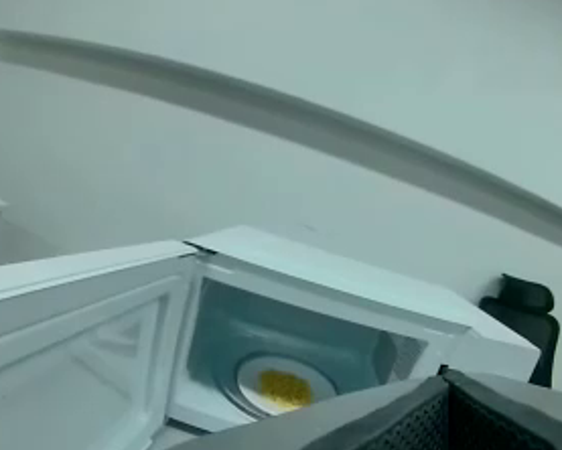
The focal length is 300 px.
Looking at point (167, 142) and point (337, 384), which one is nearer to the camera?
point (337, 384)

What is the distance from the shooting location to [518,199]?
127.2cm

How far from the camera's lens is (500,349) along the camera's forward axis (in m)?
0.30

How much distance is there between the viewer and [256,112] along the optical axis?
1.31 metres

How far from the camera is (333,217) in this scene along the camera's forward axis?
1338 millimetres

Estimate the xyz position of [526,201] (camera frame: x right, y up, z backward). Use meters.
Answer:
(1.257, 0.124, -1.271)

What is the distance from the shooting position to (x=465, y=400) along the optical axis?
0.08 meters

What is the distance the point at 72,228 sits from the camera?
1.43 metres

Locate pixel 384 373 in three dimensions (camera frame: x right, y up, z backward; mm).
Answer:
(163, -247, -452)

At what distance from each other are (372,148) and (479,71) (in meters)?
0.67

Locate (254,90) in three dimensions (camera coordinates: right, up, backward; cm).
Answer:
(-12.7, 59.2, -129.7)

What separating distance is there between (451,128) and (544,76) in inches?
27.04

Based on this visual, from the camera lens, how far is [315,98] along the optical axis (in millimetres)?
1246

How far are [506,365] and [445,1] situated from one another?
162.2 centimetres

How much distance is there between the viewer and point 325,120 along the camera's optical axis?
4.274 feet

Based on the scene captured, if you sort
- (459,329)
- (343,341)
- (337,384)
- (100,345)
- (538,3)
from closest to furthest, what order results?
(100,345) → (459,329) → (337,384) → (343,341) → (538,3)

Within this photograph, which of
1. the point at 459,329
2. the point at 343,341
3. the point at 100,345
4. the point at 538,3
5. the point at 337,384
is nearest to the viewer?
the point at 100,345

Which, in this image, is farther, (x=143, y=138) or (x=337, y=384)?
(x=143, y=138)

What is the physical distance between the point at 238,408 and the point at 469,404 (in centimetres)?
40.3

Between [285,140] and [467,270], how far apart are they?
1.07 metres

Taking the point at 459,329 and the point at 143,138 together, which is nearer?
the point at 459,329

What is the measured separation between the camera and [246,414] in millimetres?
391

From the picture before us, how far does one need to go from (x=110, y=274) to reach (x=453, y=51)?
158.0cm
